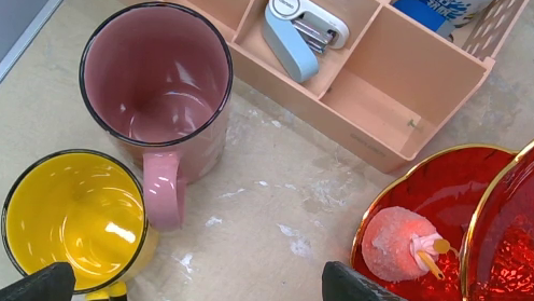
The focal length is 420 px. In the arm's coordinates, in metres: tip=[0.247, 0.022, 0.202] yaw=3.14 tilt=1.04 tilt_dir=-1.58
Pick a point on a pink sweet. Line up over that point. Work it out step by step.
Pink sweet: pixel (390, 232)
Going straight down, the gripper lands at: (201, 281)
Error right in the image ≈ 0.137 m
Error up in the image ≈ 0.034 m
Image right, in the arm's axes = (cos(yaw), sin(yaw)) = (cos(3.14), sin(3.14)) = (-1.000, 0.002)
Image up, in the arm's axes = (-sin(yaw), cos(yaw)) = (-0.002, -1.000)
Move = error right · image right + error up · image up = 0.137 · (-1.000, 0.002) + 0.034 · (-0.002, -1.000) = (-0.137, -0.034) m
New position = tip + move = (0.247, 0.022) + (-0.137, -0.034) = (0.110, -0.012) m
Distance to move = √((-0.137)² + (-0.034)²) = 0.141 m
Already lined up (within 0.02 m)? 0.141 ≥ 0.02, so no
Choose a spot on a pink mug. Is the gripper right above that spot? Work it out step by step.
Pink mug: pixel (155, 63)
Going straight down, the gripper lands at: (201, 281)
Error right in the image ≈ -0.032 m
Error up in the image ≈ 0.147 m
Image right, in the arm's axes = (cos(yaw), sin(yaw)) = (cos(3.14), sin(3.14)) = (-1.000, 0.002)
Image up, in the arm's axes = (-sin(yaw), cos(yaw)) = (-0.002, -1.000)
Move = error right · image right + error up · image up = -0.032 · (-1.000, 0.002) + 0.147 · (-0.002, -1.000) = (0.032, -0.147) m
New position = tip + move = (0.247, 0.022) + (0.032, -0.147) = (0.279, -0.125) m
Distance to move = √(0.032² + (-0.147)²) = 0.150 m
Lined up (within 0.02 m)? 0.150 ≥ 0.02, so no
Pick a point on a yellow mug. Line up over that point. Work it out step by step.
Yellow mug: pixel (74, 208)
Going straight down, the gripper lands at: (201, 281)
Error right in the image ≈ -0.099 m
Error up in the image ≈ 0.056 m
Image right, in the arm's axes = (cos(yaw), sin(yaw)) = (cos(3.14), sin(3.14)) = (-1.000, 0.002)
Image up, in the arm's axes = (-sin(yaw), cos(yaw)) = (-0.002, -1.000)
Move = error right · image right + error up · image up = -0.099 · (-1.000, 0.002) + 0.056 · (-0.002, -1.000) = (0.099, -0.056) m
New position = tip + move = (0.247, 0.022) + (0.099, -0.056) = (0.346, -0.034) m
Distance to move = √(0.099² + (-0.056)²) = 0.114 m
Already lined up (within 0.02 m)? 0.114 ≥ 0.02, so no
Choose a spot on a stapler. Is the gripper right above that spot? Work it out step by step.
Stapler: pixel (298, 29)
Going straight down, the gripper lands at: (201, 281)
Error right in the image ≈ 0.073 m
Error up in the image ≈ 0.187 m
Image right, in the arm's axes = (cos(yaw), sin(yaw)) = (cos(3.14), sin(3.14)) = (-1.000, 0.002)
Image up, in the arm's axes = (-sin(yaw), cos(yaw)) = (-0.002, -1.000)
Move = error right · image right + error up · image up = 0.073 · (-1.000, 0.002) + 0.187 · (-0.002, -1.000) = (-0.073, -0.187) m
New position = tip + move = (0.247, 0.022) + (-0.073, -0.187) = (0.174, -0.165) m
Distance to move = √((-0.073)² + (-0.187)²) = 0.201 m
Lined up (within 0.02 m)? 0.201 ≥ 0.02, so no
